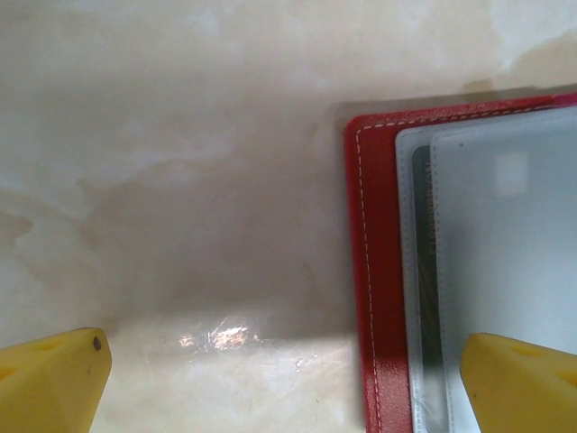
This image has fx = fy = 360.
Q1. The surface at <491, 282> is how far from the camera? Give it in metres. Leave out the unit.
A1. 0.098

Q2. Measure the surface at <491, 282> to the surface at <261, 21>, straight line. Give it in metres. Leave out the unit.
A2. 0.093

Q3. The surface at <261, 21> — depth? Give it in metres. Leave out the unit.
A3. 0.089

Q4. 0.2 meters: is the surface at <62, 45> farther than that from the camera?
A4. no

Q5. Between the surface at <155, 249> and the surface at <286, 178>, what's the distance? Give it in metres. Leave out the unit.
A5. 0.041

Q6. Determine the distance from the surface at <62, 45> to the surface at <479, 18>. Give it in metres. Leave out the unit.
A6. 0.107

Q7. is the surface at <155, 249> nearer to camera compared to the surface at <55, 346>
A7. no

